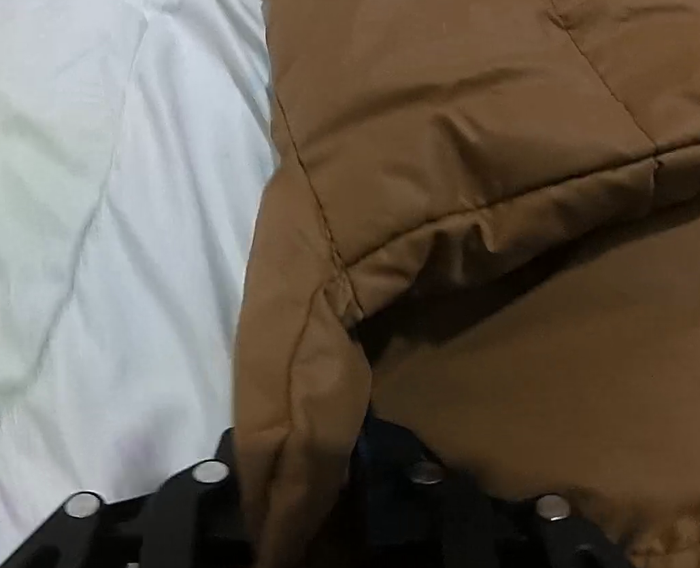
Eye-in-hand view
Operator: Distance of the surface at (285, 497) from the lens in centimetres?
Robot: 7.4cm
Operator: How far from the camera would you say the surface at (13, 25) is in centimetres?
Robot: 16.1cm
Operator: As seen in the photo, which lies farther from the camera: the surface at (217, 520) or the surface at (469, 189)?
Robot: the surface at (469, 189)
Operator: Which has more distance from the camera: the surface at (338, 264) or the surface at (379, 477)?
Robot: the surface at (338, 264)
